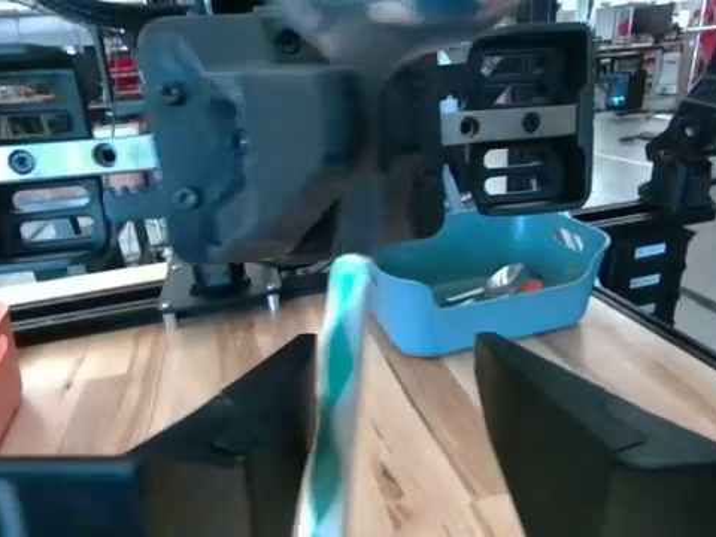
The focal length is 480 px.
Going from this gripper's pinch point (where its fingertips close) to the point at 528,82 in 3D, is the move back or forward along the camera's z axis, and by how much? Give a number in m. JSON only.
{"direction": "forward", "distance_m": 0.043}

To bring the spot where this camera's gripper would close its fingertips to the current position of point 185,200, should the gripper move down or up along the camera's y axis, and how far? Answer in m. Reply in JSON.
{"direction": "up", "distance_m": 0.036}

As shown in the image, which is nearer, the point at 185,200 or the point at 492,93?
the point at 185,200

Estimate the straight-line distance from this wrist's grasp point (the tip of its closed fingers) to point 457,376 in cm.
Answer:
28.3

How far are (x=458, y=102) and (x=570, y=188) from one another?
0.047 m

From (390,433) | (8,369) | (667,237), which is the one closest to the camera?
(390,433)

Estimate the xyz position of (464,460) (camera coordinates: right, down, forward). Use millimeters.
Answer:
(66, 119, 297)

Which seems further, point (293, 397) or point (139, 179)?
point (139, 179)

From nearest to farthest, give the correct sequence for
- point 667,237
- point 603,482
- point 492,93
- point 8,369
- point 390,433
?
point 603,482 < point 492,93 < point 390,433 < point 8,369 < point 667,237

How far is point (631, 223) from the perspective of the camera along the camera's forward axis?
0.603m

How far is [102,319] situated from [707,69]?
28.71 inches

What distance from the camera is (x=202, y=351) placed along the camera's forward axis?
1.450 ft

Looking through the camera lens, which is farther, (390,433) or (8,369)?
(8,369)

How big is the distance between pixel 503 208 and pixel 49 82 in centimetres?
13.2

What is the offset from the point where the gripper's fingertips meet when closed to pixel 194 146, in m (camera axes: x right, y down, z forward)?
(-0.049, -0.049, 0.005)

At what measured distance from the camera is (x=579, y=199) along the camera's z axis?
5.98 inches

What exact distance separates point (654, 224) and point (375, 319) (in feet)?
1.311

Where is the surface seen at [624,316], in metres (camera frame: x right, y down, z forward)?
(0.241, 0.044, 0.435)

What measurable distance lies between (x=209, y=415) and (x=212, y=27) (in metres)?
0.087

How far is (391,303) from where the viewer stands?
1.270 feet

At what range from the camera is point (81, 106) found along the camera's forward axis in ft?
0.421

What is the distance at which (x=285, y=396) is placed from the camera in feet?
0.245

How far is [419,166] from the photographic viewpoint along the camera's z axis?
126 mm

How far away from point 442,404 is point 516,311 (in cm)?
10.3

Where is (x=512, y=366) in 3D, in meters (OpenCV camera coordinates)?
(0.028, 0.018, 0.087)

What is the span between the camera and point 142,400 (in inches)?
15.04

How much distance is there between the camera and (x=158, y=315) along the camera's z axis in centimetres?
50.3
